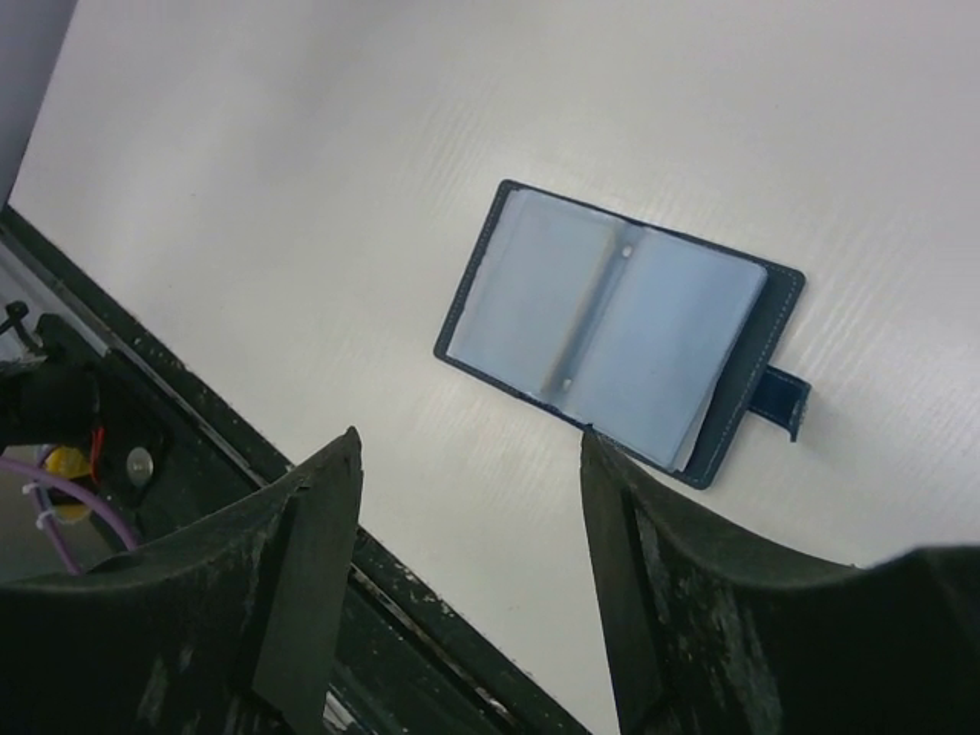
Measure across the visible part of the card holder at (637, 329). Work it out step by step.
Physical span ~ 17.7 cm
Edges: (467, 269), (805, 402)
Span in pixels = sqrt((805 - 467)**2 + (402 - 269)**2) = 363 px
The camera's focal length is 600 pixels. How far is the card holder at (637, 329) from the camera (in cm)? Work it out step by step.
Depth = focal length * physical span / span in pixels = 600 * 17.7 / 363 = 29.3 cm
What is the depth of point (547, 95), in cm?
31.6
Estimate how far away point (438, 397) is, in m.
0.34
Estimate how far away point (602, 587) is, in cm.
12.3
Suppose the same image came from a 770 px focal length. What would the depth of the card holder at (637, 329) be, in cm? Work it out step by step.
Depth = focal length * physical span / span in pixels = 770 * 17.7 / 363 = 37.5 cm
